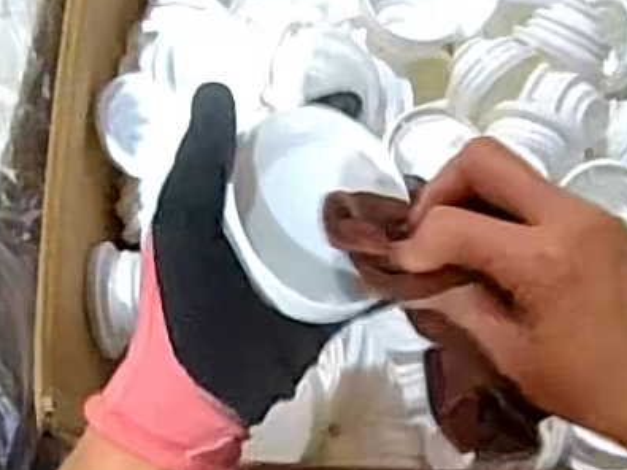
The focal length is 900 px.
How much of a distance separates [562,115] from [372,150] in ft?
1.007

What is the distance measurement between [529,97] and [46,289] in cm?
36.8

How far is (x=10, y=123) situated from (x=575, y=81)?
1.313 ft

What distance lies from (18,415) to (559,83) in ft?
1.436

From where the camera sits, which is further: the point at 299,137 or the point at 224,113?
the point at 299,137

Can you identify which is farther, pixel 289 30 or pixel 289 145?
pixel 289 30

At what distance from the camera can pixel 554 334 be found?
12.27 inches

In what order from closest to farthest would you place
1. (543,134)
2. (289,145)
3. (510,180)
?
(510,180), (289,145), (543,134)

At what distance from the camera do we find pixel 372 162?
40.0 centimetres

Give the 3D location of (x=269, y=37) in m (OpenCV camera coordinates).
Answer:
(-0.033, -0.148, 0.673)

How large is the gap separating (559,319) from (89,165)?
390mm

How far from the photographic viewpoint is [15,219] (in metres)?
0.549

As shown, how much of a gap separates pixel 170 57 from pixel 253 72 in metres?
0.062

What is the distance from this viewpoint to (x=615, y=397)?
1.010ft

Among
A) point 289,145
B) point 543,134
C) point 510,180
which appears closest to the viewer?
point 510,180

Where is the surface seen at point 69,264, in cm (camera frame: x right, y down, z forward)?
(-15.2, 1.8, 56.1)

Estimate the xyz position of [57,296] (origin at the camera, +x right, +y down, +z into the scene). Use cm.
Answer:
(-15.4, 3.7, 54.5)

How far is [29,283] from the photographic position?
53.4cm

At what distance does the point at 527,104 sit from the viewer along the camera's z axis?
66.1 centimetres

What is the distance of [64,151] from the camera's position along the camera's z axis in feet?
1.902

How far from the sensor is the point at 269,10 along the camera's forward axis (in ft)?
2.246

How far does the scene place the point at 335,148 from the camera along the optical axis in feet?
1.297

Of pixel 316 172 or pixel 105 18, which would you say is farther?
pixel 105 18
